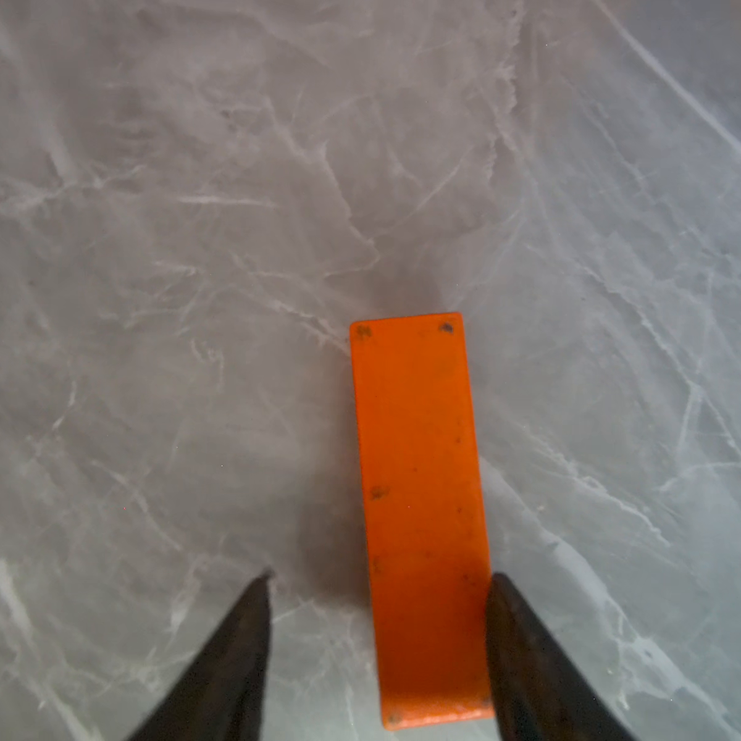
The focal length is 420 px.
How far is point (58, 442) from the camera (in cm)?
11.3
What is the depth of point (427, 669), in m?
0.097
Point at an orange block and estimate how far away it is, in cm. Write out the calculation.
Location: (416, 430)
Opposite edges: (366, 526), (484, 515)
Apparent size = √((484 - 366)² + (526 - 515)²) = 119 px
True size ≈ 2.8 cm
Distance = focal length · true size / apparent size = 420 · 2.8 / 119 = 9.9 cm
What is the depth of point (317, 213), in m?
0.121
